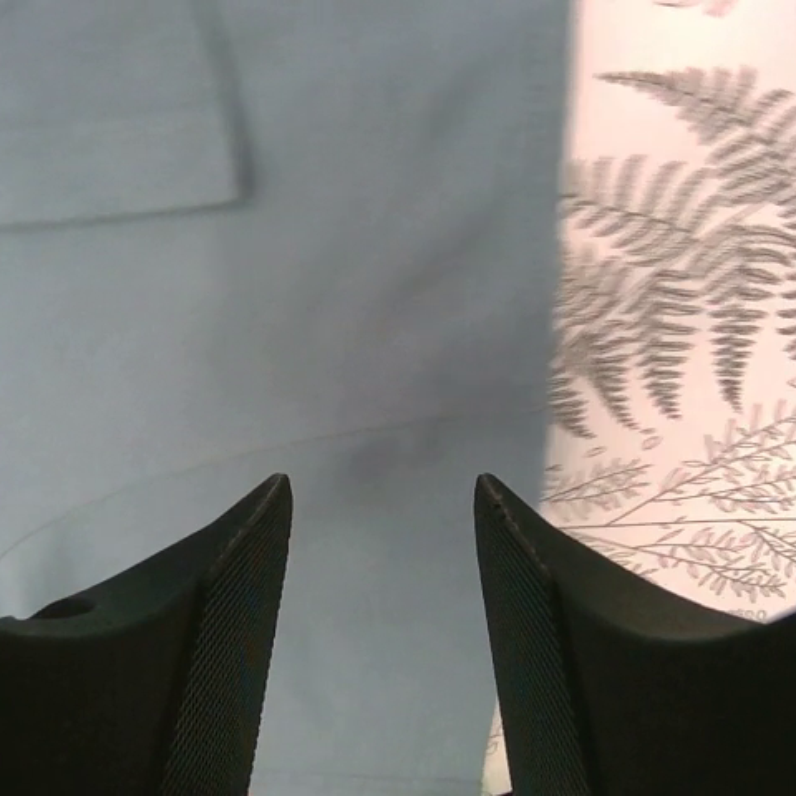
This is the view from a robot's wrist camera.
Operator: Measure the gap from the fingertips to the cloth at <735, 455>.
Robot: 11.8 cm
